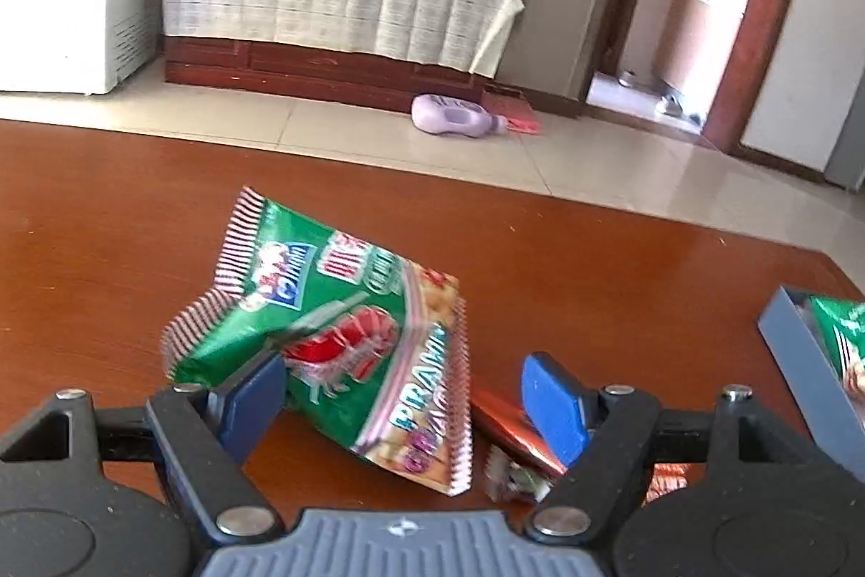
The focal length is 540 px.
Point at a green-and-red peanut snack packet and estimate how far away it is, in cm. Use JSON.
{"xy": [368, 329], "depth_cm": 20.4}
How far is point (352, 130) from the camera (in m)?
1.659
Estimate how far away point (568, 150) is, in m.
1.915
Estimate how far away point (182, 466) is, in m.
0.072
